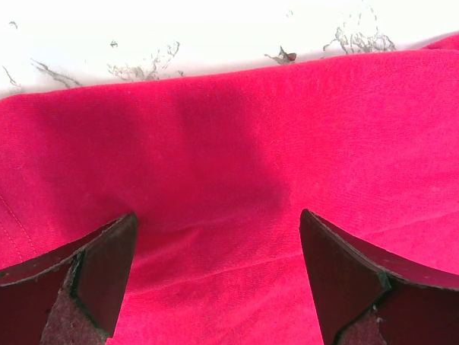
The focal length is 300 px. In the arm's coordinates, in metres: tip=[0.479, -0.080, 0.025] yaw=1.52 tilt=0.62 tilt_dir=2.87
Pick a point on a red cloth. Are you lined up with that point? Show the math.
Red cloth: at (218, 160)
Where the gripper would land if lowered vertically: (215, 216)
Offset right in the picture ~ 0.001 m
Offset up in the picture ~ 0.030 m
Picture right, in the arm's axes = (cos(yaw), sin(yaw)) = (cos(1.52), sin(1.52)) = (0.051, 0.999)
Picture up, in the arm's axes = (-sin(yaw), cos(yaw)) = (-0.999, 0.051)
Move = offset right * picture right + offset up * picture up = 0.001 * (0.051, 0.999) + 0.030 * (-0.999, 0.051) = (-0.030, 0.003) m
New position = tip + move = (0.479, -0.080) + (-0.030, 0.003) = (0.449, -0.077) m
Distance to move = sqrt((-0.030)**2 + 0.003**2) = 0.030 m
Lined up (within 0.02 m)? 0.030 >= 0.02, so no
